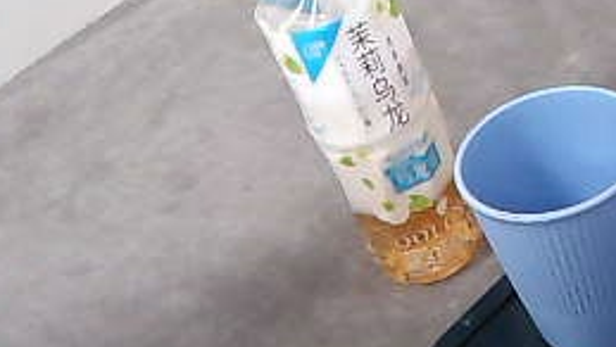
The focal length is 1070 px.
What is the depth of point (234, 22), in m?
0.832
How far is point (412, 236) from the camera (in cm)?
53.7
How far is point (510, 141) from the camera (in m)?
0.477
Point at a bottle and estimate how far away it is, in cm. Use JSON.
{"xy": [329, 17], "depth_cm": 45.5}
